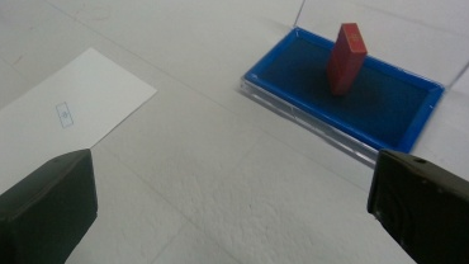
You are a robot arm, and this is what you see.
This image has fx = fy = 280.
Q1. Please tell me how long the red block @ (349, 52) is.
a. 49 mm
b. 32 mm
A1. a.

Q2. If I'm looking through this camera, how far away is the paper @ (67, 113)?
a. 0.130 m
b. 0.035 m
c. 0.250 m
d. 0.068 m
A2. c.

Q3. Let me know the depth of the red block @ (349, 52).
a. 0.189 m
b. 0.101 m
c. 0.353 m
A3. a.

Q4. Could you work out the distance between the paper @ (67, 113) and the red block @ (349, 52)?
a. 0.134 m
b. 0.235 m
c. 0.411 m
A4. b.

